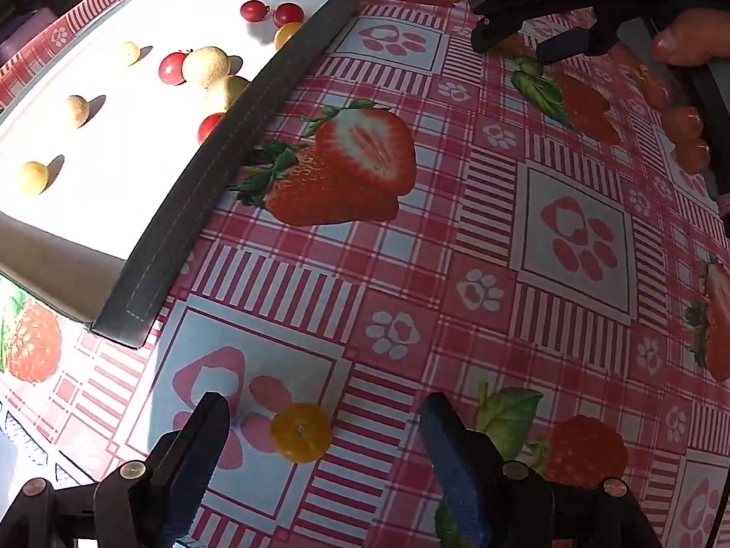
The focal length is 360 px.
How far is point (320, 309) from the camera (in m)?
0.137
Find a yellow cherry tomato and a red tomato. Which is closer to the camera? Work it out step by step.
Yellow cherry tomato: at (302, 434), depth ≈ 10.4 cm
Red tomato: at (289, 12), depth ≈ 18.8 cm
Comparison: 10.4 < 18.8
Closer to the camera: yellow cherry tomato
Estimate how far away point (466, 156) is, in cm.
15.9
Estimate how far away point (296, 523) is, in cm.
10.7
